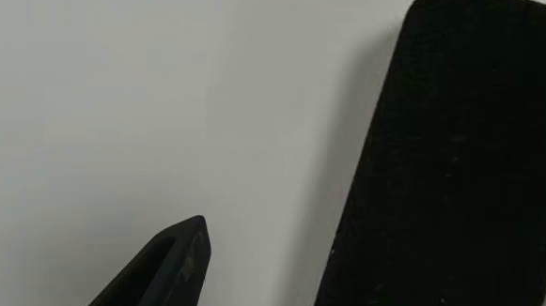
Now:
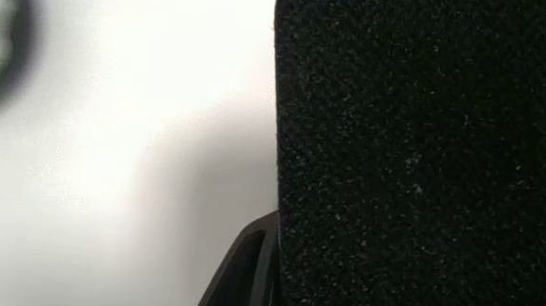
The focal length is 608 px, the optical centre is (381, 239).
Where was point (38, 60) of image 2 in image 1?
out of view
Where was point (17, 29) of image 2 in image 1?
out of view
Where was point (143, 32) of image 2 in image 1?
out of view
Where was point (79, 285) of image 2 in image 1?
out of view
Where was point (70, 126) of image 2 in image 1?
out of view
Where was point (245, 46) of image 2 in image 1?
out of view
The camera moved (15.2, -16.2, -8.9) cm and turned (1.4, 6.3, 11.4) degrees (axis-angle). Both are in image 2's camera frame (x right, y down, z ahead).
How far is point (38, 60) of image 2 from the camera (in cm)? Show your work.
Match in image 1: out of view, so can't triangulate
Depth by eye ≈ 24.4 cm
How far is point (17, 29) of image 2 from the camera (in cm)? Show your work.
Match in image 1: out of view, so can't triangulate
Depth by eye ≈ 24.3 cm
